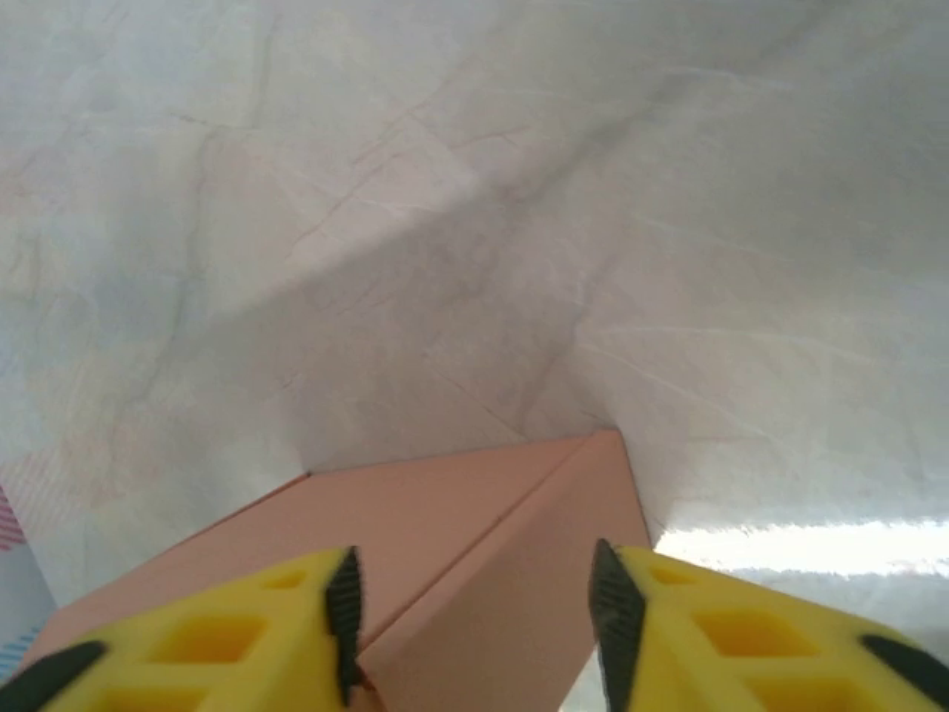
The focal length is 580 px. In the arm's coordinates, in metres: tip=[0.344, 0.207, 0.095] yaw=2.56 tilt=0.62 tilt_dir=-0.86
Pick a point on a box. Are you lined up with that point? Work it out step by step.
Box: at (490, 549)
Where the gripper would land, going straight down: (648, 410)
Offset right in the picture ≈ -0.009 m
Offset up in the picture ≈ -0.010 m
Picture right, in the arm's axes = (cos(yaw), sin(yaw)) = (cos(2.56), sin(2.56)) = (-0.836, 0.549)
Picture up, in the arm's axes = (-sin(yaw), cos(yaw)) = (-0.549, -0.836)
Move = offset right × picture right + offset up × picture up = -0.009 × (-0.836, 0.549) + (-0.010) × (-0.549, -0.836) = (0.013, 0.003) m
New position = tip + move = (0.344, 0.207) + (0.013, 0.003) = (0.357, 0.210) m
Length of the move = √(0.013² + 0.003²) = 0.013 m
Lined up (within 0.02 m)? 0.013 < 0.02, so yes
